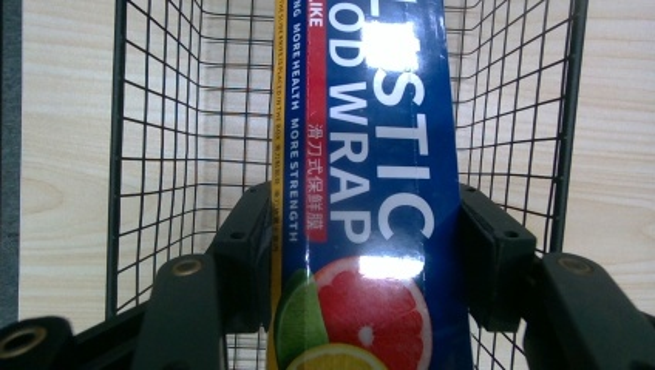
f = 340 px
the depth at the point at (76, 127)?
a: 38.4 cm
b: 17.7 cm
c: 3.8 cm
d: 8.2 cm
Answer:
b: 17.7 cm
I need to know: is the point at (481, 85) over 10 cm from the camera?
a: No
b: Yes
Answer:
b: Yes
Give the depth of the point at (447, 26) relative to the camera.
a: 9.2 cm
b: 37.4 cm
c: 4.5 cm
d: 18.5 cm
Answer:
d: 18.5 cm
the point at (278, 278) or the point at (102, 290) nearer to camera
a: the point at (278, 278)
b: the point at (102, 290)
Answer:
a: the point at (278, 278)
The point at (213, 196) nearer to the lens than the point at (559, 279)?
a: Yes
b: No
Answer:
b: No
